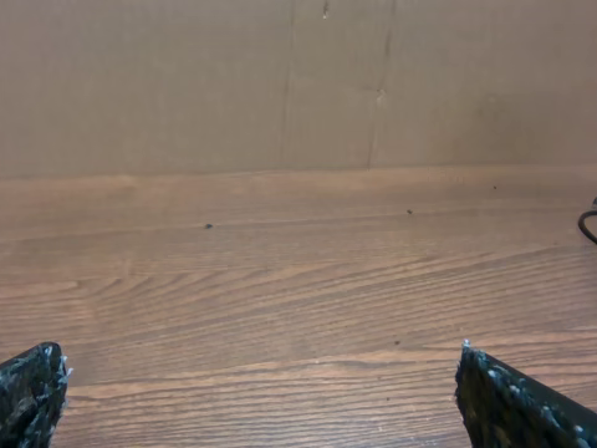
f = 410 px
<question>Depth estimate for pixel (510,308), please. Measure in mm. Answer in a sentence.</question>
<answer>Pixel (510,308) sits about 392 mm away.</answer>
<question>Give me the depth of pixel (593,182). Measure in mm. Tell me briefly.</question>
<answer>Approximately 689 mm.</answer>
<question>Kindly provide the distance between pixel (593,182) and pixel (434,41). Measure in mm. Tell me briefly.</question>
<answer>About 353 mm.</answer>
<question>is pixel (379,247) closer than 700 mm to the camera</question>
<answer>yes</answer>
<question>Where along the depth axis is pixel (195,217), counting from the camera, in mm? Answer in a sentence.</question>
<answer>It's roughly 490 mm from the lens.</answer>
